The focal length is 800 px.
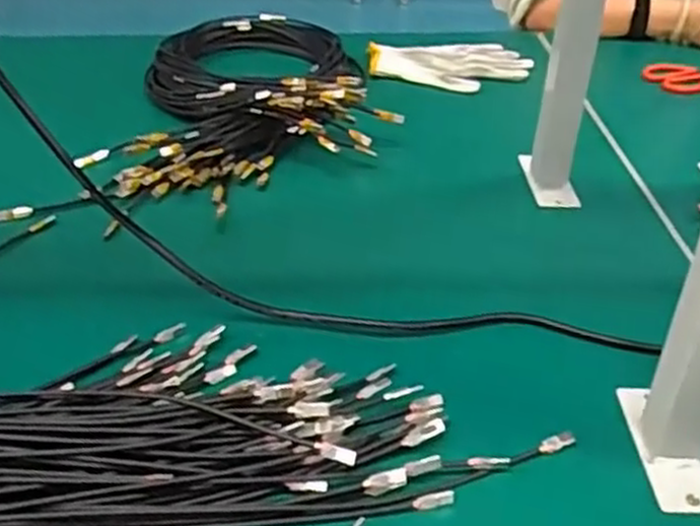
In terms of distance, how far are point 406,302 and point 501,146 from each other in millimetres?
226

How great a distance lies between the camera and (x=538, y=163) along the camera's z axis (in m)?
0.759

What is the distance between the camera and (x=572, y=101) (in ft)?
2.338

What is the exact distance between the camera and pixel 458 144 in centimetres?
80.6

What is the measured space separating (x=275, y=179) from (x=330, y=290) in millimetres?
162

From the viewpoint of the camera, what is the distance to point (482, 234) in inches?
28.90

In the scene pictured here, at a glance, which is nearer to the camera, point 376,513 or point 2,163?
point 376,513

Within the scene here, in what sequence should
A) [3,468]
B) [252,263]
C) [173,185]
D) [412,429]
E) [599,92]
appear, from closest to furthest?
[3,468]
[412,429]
[252,263]
[173,185]
[599,92]

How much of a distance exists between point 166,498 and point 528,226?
1.379 feet

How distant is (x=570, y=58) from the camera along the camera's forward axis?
69.7 centimetres

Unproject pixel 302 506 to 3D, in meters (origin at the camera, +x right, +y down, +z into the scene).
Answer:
(-0.027, 0.140, 0.464)

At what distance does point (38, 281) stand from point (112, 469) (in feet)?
0.838

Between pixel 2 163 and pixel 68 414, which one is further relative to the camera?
pixel 2 163

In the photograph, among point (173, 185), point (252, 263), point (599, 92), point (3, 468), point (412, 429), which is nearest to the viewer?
point (3, 468)

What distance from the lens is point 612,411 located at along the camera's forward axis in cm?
52.9

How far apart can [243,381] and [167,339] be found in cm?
7.7

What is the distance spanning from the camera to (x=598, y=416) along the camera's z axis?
1.723 ft

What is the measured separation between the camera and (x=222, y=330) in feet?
1.885

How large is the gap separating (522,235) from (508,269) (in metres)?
0.045

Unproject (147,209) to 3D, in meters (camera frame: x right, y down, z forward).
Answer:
(-0.182, -0.048, 0.720)

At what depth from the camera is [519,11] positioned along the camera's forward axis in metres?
1.150

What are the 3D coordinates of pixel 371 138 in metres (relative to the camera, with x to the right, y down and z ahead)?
(0.022, -0.125, 0.807)

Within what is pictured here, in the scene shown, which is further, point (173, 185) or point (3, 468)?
point (173, 185)
